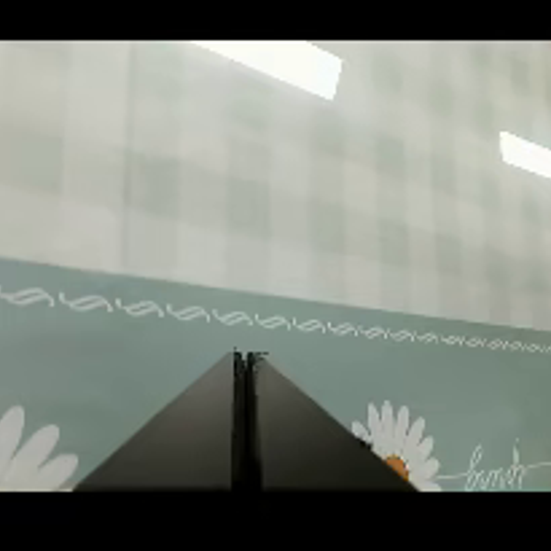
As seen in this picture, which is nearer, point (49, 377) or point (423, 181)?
point (49, 377)

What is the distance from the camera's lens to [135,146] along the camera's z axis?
0.398 meters

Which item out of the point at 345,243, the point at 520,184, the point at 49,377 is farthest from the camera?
the point at 520,184

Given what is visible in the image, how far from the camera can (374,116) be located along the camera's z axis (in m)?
0.558

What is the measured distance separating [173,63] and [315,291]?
0.190 m

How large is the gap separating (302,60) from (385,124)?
0.333 ft

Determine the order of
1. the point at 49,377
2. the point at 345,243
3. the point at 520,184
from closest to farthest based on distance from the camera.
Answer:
the point at 49,377, the point at 345,243, the point at 520,184

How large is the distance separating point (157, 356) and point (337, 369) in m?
0.155

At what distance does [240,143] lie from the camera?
1.491 ft

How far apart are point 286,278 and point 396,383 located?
138mm

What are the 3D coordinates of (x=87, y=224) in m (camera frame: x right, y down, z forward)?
(-0.109, -0.030, 0.370)

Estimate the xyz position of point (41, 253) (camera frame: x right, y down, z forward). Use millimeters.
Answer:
(-128, -12, 350)

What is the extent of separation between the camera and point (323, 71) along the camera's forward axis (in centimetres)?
52.3

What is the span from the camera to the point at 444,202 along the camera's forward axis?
1.995 feet

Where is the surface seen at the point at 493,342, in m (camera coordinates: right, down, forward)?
(0.208, 0.064, 0.626)

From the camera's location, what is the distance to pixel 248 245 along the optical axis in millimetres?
447

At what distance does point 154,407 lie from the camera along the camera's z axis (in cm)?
38.2

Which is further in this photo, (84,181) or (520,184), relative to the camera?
(520,184)

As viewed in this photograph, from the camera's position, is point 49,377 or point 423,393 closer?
point 49,377

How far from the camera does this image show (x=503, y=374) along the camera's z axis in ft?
2.060

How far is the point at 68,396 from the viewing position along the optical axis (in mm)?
349

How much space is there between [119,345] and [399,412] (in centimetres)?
25.2

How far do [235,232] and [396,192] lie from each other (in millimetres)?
185
